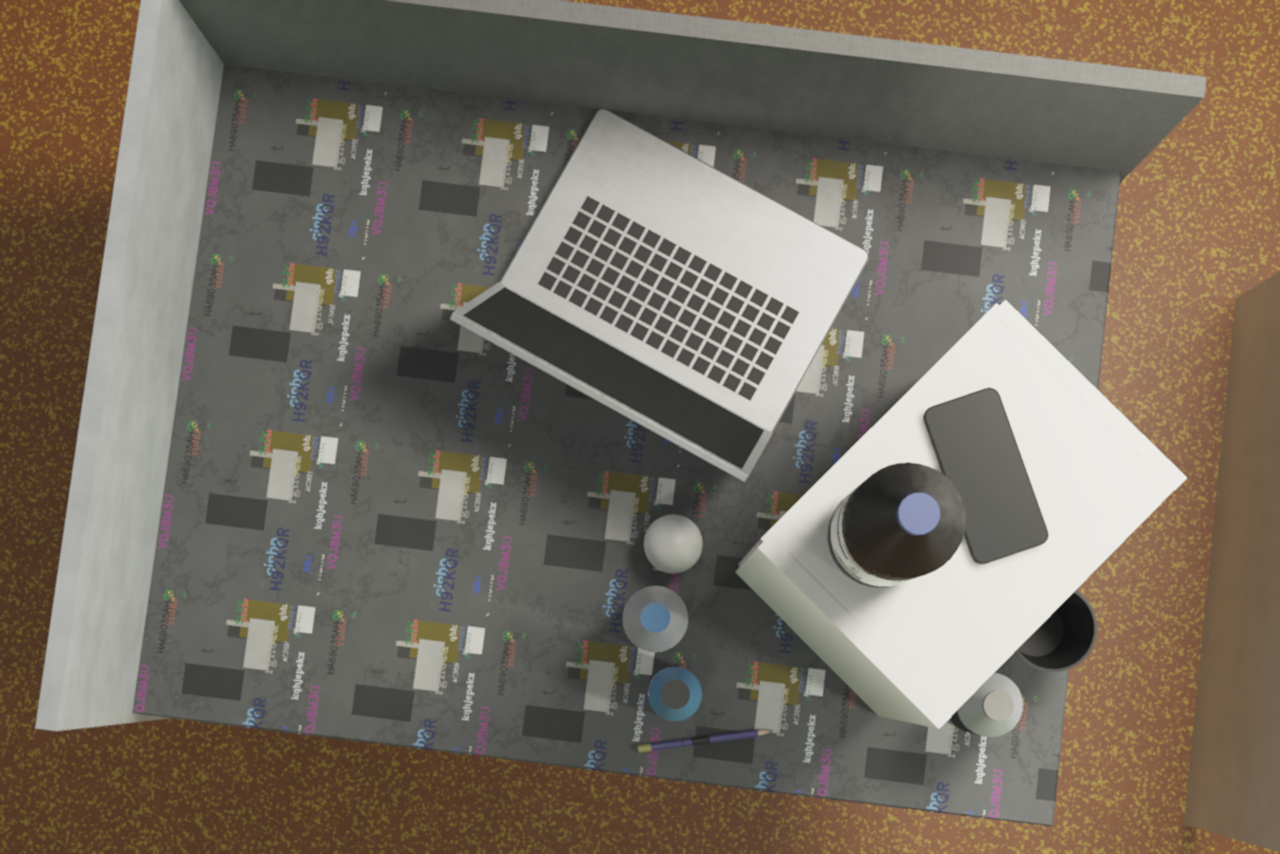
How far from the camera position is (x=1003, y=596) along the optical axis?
6.803 ft

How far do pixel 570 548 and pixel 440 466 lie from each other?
16.6cm

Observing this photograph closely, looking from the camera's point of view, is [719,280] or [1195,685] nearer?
[719,280]

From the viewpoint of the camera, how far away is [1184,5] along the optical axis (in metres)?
3.496

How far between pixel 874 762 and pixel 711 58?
77.0 cm

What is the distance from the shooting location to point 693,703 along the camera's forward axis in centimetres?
250.5

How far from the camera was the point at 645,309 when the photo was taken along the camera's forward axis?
8.638ft

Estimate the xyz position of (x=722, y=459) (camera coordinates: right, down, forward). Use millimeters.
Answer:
(82, 32, 2430)

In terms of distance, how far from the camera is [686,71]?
2.452 m

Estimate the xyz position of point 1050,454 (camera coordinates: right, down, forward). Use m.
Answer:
(0.351, 0.024, 2.085)

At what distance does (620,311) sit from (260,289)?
1.289 ft

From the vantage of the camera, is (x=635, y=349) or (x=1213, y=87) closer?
(x=635, y=349)

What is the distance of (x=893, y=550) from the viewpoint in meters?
1.816

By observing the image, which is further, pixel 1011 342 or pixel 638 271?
pixel 638 271

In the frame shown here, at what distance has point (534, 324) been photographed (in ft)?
8.355

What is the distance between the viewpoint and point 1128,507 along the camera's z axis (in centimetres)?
208.1

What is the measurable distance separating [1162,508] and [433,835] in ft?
3.669
